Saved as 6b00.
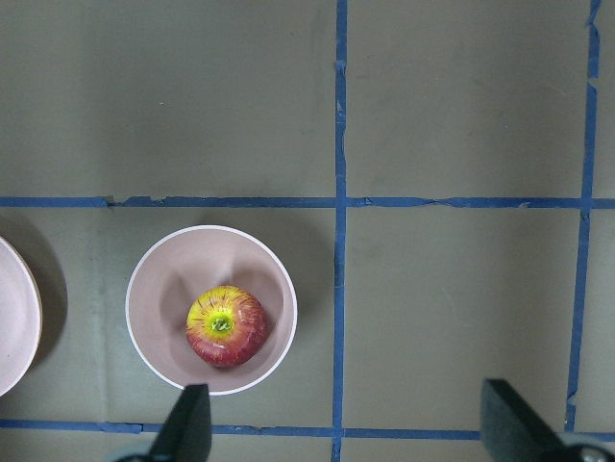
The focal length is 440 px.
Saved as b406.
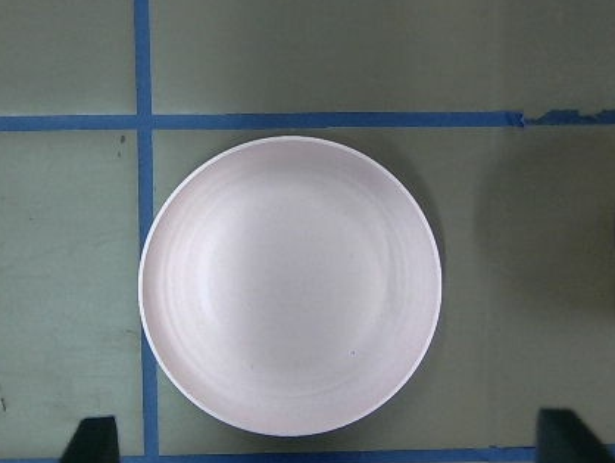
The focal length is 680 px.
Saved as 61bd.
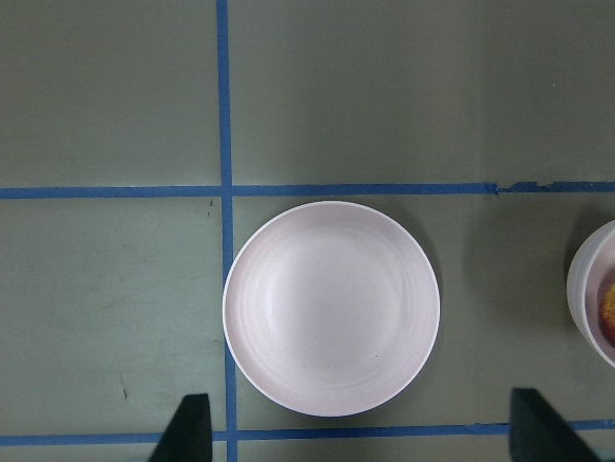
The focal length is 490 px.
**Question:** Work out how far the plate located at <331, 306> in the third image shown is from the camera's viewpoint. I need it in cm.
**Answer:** About 47.3 centimeters

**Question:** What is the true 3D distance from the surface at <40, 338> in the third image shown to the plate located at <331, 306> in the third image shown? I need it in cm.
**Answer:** About 28.3 centimeters

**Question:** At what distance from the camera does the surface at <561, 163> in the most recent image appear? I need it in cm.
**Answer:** About 46.4 centimeters

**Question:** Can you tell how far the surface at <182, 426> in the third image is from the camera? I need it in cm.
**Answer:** About 12.9 centimeters

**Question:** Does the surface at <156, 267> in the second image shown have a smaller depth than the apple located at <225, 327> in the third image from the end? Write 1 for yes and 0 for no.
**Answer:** 0

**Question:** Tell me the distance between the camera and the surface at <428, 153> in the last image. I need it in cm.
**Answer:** About 46.3 centimeters

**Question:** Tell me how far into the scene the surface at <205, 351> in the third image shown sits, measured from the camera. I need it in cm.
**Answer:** About 48.0 centimeters

